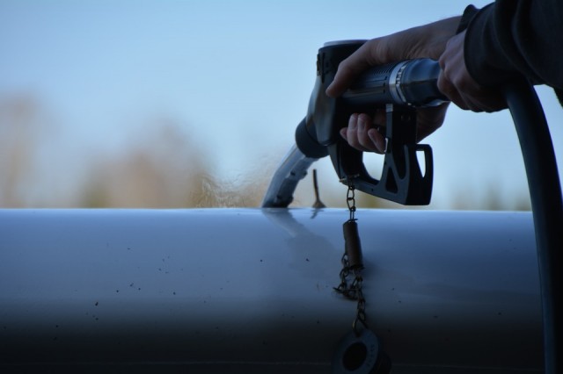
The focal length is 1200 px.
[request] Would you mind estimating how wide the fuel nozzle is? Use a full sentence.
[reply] For the fuel nozzle, the width is 0.2 m.
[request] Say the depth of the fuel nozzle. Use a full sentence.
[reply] The fuel nozzle has a depth from the camera of 1.3 m.
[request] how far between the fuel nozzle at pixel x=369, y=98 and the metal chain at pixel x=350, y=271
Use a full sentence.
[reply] The estimated distance from the metal chain at pixel x=350, y=271 to the fuel nozzle at pixel x=369, y=98 is 0.2 m.
